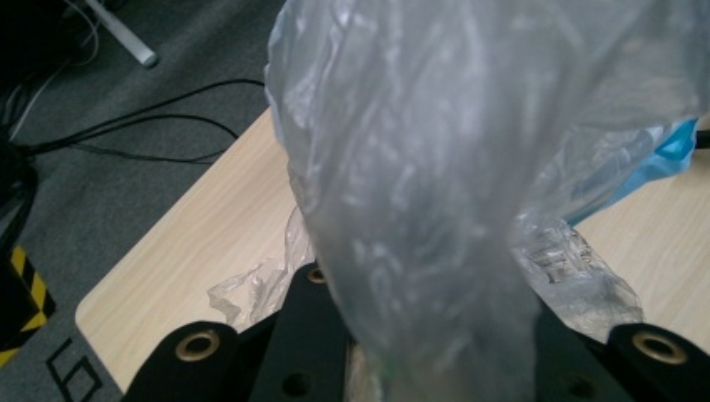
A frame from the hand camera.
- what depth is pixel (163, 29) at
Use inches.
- around 63.7 inches
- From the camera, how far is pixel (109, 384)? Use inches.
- around 42.5 inches
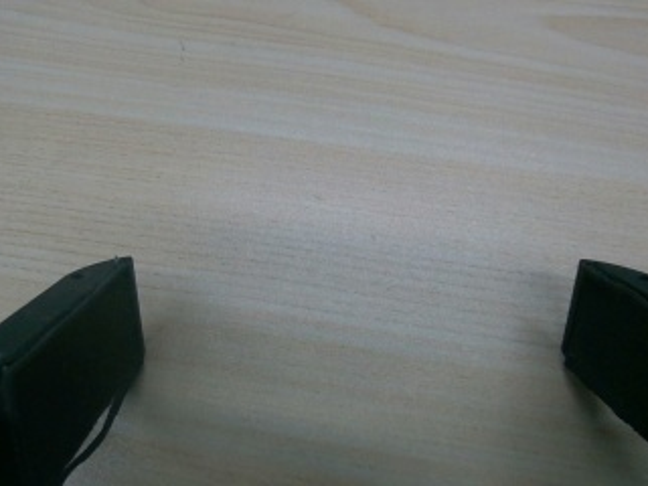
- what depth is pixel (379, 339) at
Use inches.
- around 4.7 inches
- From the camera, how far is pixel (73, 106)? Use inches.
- around 5.9 inches
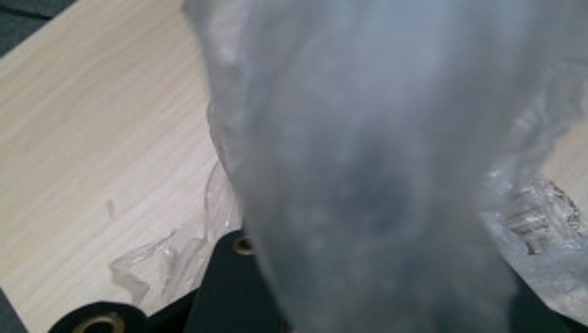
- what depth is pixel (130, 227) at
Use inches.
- around 15.3 inches
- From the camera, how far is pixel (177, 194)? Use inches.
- around 15.5 inches
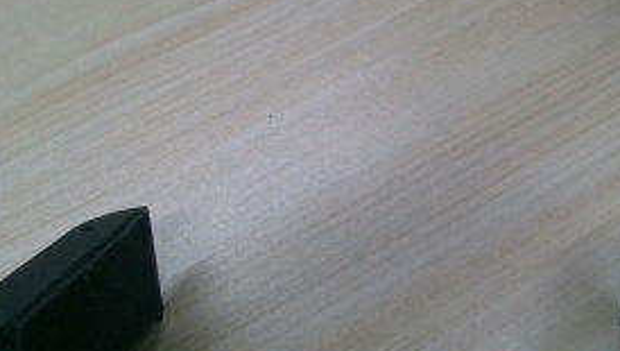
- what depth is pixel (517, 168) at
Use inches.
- around 4.2 inches
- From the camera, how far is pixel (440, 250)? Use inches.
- around 3.9 inches
